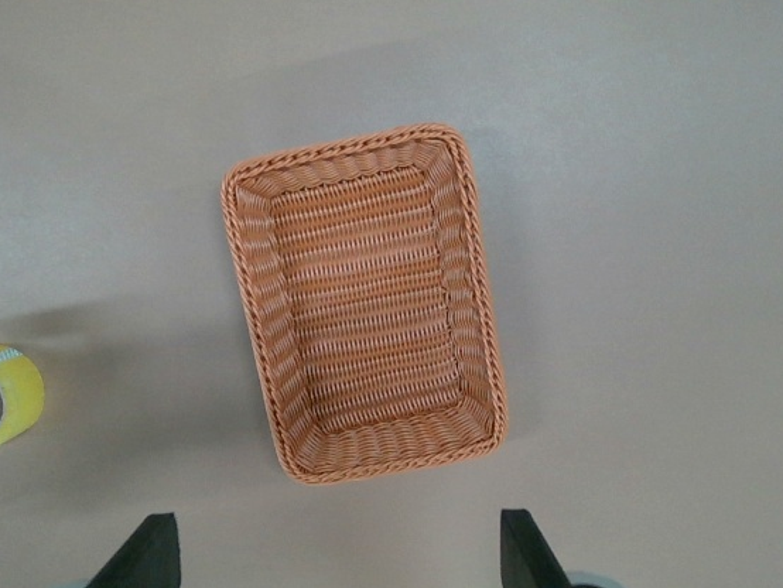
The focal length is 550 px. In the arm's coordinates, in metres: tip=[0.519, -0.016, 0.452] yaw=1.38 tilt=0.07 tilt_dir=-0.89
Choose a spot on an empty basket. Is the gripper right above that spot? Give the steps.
Empty basket: at (368, 321)
Going straight down, the gripper lands at: (379, 308)
Offset right in the picture: about -0.012 m
Offset up in the picture: about -0.015 m
Picture right, in the arm's axes = (cos(yaw), sin(yaw)) = (cos(1.38), sin(1.38)) = (0.190, 0.982)
Picture up, in the arm's axes = (-sin(yaw), cos(yaw)) = (-0.982, 0.190)
Move = offset right * picture right + offset up * picture up = -0.012 * (0.190, 0.982) + (-0.015) * (-0.982, 0.190) = (0.012, -0.015) m
Goal = tip + move = (0.519, -0.016) + (0.012, -0.015) = (0.531, -0.031) m
Length of the move = sqrt(0.012^2 + (-0.015)^2) = 0.019 m
Lined up (within 0.02 m)? 0.019 < 0.02, so yes
